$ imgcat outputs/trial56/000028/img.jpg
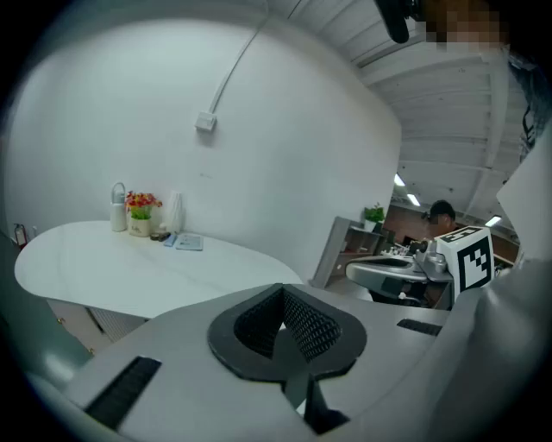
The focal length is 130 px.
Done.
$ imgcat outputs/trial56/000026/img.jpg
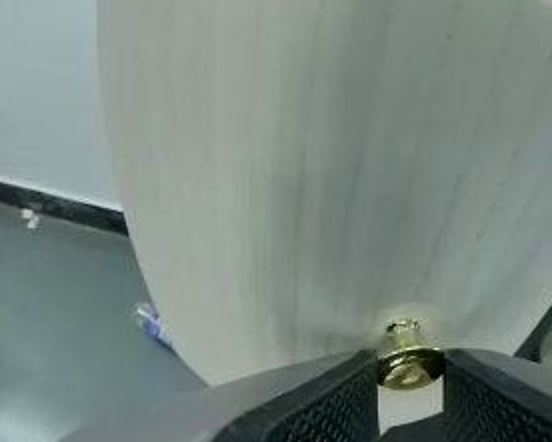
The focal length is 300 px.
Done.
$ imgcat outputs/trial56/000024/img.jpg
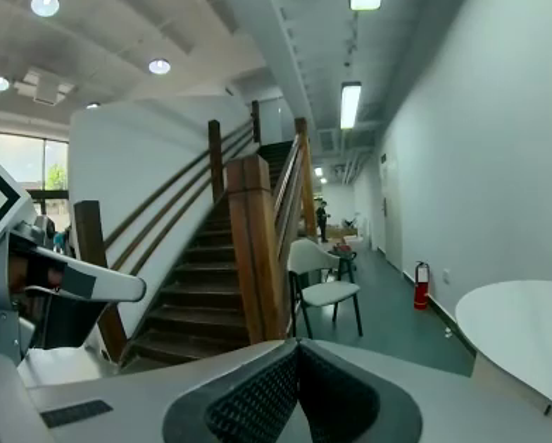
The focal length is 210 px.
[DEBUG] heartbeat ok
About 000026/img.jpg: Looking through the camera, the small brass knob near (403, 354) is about 9.7 centimeters away.
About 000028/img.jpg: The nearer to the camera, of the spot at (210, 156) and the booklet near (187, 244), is the booklet near (187, 244).
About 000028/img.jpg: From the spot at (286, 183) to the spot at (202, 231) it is 56.5 centimeters.
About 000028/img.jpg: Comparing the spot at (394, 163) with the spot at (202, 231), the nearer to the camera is the spot at (202, 231).
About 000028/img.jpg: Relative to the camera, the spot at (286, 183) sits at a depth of 78.7 centimeters.
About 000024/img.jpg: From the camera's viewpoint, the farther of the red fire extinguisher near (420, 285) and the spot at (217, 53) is the spot at (217, 53).
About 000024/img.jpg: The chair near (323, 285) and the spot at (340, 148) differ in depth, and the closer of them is the chair near (323, 285).
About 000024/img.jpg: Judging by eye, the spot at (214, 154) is 334.3 centimeters from the camera.
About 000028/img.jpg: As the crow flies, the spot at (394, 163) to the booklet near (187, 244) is 216.6 centimeters.
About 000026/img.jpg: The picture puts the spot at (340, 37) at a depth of 6.8 centimeters.
